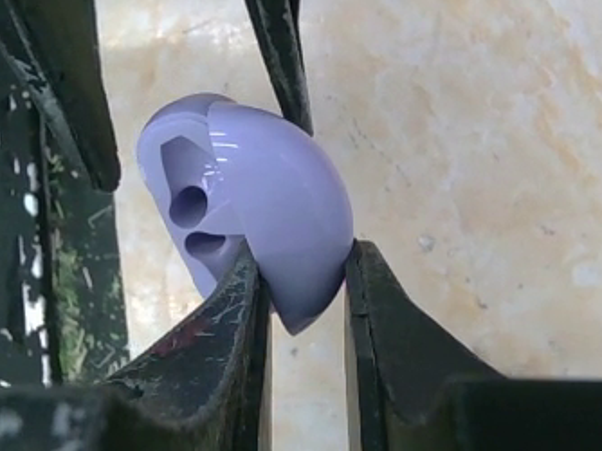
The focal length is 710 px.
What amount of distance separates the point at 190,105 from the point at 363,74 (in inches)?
10.76

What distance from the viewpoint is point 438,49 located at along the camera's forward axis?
39.5 cm

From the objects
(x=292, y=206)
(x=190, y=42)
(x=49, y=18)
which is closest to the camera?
(x=292, y=206)

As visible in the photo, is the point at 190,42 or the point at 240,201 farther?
the point at 190,42

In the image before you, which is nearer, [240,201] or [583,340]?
[240,201]

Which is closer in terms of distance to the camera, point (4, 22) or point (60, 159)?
point (4, 22)

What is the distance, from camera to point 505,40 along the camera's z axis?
0.393 meters

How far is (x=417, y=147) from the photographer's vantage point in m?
0.388

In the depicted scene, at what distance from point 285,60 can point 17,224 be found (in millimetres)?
293

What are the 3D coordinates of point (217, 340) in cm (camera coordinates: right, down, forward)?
(-1.1, 1.5, 9.3)

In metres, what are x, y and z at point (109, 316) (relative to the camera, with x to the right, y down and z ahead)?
(-0.103, 0.048, 0.392)

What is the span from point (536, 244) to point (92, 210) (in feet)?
0.800

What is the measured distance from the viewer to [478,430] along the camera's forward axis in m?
0.039

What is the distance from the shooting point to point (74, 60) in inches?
6.12

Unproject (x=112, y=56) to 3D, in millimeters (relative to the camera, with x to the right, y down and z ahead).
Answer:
(-109, -98, 408)

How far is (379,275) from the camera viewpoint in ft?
0.391

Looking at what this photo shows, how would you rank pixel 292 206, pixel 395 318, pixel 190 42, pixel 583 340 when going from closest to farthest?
pixel 395 318, pixel 292 206, pixel 583 340, pixel 190 42

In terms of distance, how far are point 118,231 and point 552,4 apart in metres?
0.278

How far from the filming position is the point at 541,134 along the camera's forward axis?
1.262 feet

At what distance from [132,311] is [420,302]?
0.496 ft

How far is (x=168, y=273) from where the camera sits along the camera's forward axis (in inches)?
15.04

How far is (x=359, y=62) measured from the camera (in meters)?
0.397

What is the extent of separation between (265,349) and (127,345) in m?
0.314
